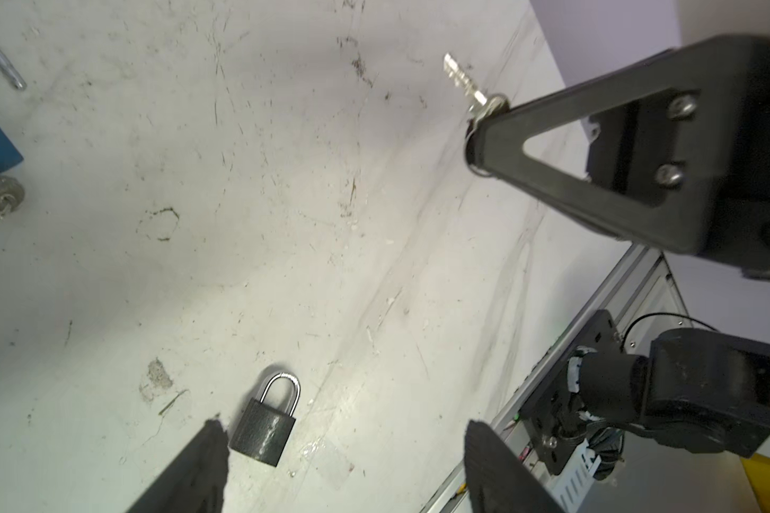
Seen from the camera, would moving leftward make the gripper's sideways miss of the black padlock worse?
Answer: no
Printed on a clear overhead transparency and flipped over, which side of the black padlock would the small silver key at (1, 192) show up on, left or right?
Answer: right
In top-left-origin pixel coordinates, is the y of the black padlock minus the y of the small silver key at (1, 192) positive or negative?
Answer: positive
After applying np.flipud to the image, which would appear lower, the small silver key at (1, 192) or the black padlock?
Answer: the small silver key
